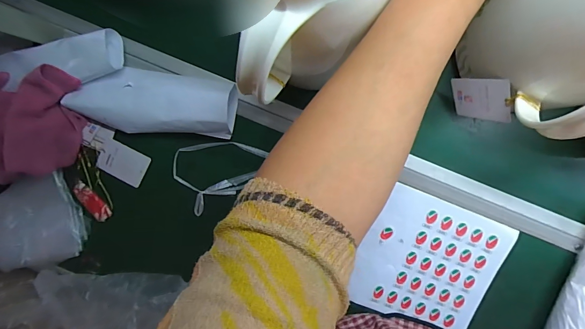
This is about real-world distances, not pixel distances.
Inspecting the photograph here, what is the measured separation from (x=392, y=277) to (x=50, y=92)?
0.530m

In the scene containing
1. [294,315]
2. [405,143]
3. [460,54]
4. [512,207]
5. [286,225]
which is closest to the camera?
[294,315]

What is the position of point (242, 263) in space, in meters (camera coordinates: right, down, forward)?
(-0.030, 0.060, 0.198)

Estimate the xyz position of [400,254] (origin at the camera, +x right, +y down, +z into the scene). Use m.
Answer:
(0.154, 0.129, 0.465)

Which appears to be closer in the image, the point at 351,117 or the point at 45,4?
the point at 351,117

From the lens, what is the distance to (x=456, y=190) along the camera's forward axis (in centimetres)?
45.1

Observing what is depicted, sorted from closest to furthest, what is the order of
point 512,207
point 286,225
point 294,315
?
point 294,315 → point 286,225 → point 512,207

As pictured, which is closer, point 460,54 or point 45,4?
point 460,54

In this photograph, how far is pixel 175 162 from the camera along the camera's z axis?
1.550ft

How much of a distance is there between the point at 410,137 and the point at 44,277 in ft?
1.783

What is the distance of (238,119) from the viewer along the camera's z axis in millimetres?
459

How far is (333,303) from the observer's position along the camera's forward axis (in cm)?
21.5

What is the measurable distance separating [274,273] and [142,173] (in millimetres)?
353

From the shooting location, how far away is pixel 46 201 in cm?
51.7

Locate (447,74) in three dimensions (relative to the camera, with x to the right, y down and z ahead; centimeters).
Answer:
(20.5, -12.0, 43.0)

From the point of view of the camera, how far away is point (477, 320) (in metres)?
0.472

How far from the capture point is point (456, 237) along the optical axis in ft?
1.505

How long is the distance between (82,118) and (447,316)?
1.969 ft

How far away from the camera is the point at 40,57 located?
17.30 inches

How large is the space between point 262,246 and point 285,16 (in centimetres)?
15.1

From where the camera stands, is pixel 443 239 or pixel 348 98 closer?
pixel 348 98

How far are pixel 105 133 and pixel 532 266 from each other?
2.085ft

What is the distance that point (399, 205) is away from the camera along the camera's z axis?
1.485 ft
